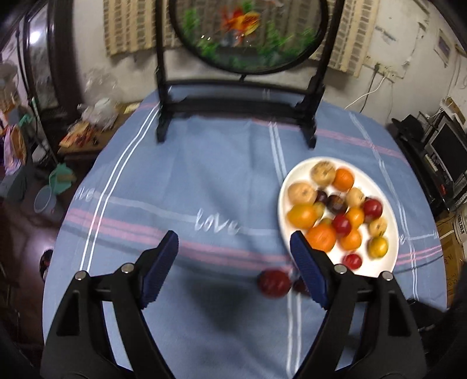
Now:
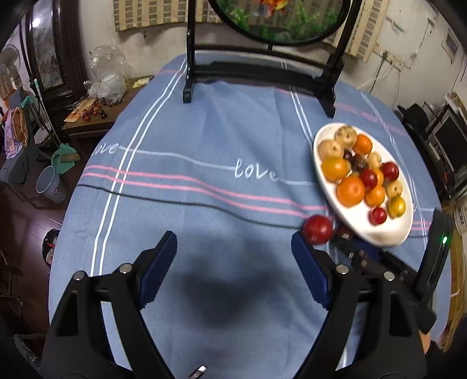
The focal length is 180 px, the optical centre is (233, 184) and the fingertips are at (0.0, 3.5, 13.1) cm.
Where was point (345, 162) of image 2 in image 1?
[316, 207]
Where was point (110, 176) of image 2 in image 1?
[87, 222]
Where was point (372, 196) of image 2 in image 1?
[347, 241]
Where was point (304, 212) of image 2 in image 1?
[264, 263]
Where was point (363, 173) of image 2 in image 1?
[337, 218]
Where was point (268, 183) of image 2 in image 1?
[227, 235]
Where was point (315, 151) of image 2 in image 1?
[281, 198]
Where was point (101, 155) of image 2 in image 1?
[79, 200]
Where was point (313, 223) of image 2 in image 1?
[269, 279]
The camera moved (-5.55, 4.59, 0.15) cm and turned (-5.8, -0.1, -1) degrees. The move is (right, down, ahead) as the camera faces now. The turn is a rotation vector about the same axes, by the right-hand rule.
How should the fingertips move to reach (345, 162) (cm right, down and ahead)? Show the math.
Same point in image 1: (316, 207)
Lens distortion: too large to triangulate
Estimated depth ~ 23.0 cm
Right of the camera ~ 16.8 cm
Down from the camera ~ -3.4 cm
Offset = (right, down, depth) - fingertips = (16.8, -3.4, 23.0) - (0.0, 3.5, 13.1) = (16.8, -6.9, 9.9) cm
Between the fingers? no
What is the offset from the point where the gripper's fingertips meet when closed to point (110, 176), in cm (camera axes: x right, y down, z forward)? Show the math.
Same point in image 1: (87, 222)
Lens distortion: too large to triangulate
Estimated depth ~ 21.4 cm
Right of the camera ~ -17.6 cm
Down from the camera ~ -1.2 cm
Offset = (right, down, depth) - fingertips = (-17.6, -1.2, 21.4) - (0.0, 3.5, 13.1) = (-17.6, -4.7, 8.3) cm
Between the fingers? no
